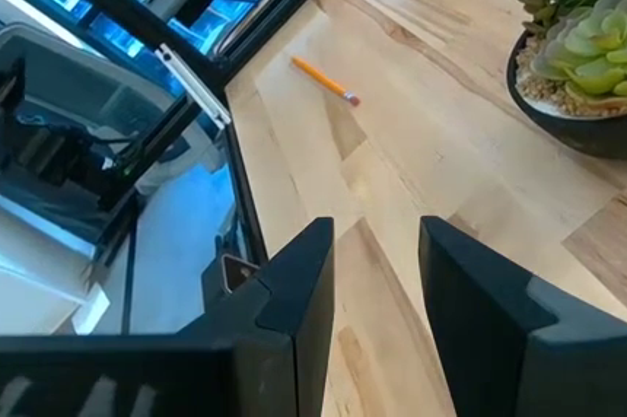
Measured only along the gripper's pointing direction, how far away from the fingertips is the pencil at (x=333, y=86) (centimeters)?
~39.3 centimeters
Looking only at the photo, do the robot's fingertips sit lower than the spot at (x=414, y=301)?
no
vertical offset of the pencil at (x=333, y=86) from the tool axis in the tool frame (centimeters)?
5.1 centimeters down
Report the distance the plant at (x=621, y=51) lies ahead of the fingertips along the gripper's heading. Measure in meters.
~0.102 meters
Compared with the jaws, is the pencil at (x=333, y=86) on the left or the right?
left
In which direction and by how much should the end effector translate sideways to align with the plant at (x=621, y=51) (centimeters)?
10.7 centimeters to the right
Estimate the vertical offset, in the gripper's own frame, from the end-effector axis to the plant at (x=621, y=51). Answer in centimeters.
2.8 centimeters up
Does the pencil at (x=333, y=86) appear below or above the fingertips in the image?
above
